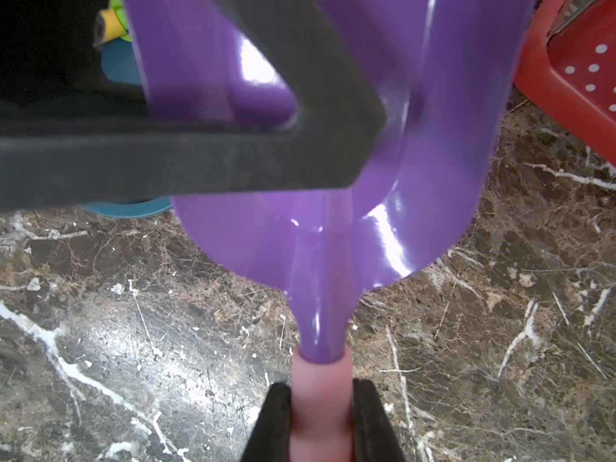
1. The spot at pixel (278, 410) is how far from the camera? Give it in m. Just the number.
0.078
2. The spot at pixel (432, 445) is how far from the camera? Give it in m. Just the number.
0.242
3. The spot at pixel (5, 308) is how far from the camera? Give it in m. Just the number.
0.240
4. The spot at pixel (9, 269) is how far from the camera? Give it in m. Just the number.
0.242
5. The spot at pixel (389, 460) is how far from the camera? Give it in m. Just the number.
0.062
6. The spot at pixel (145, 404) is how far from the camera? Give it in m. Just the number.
0.239
